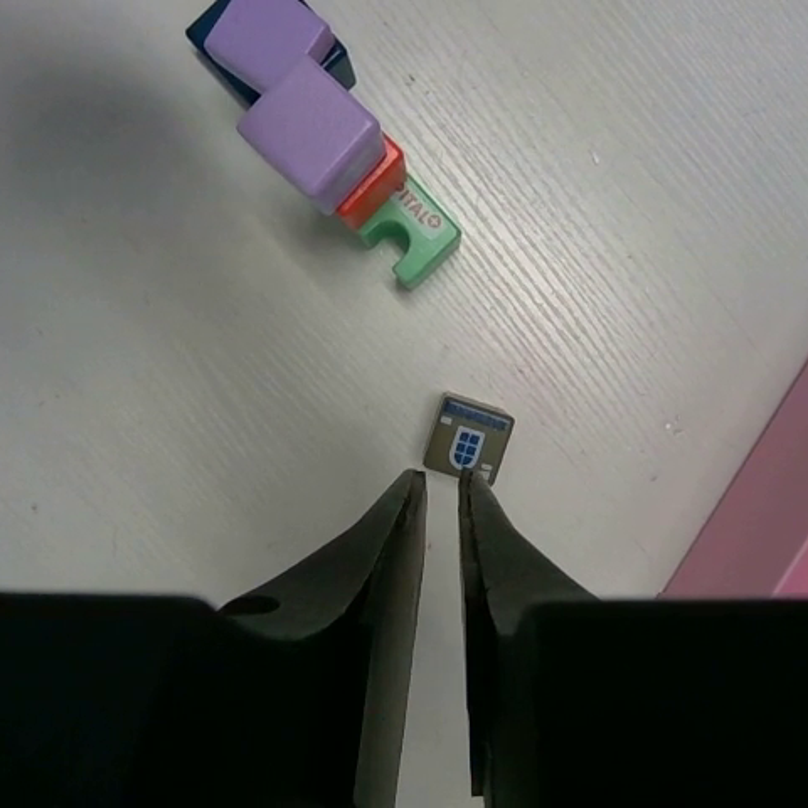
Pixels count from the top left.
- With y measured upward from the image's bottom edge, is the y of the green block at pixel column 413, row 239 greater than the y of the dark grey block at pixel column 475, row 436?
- yes
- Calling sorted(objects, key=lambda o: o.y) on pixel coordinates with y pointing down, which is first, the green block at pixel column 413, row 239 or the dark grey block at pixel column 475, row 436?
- the green block
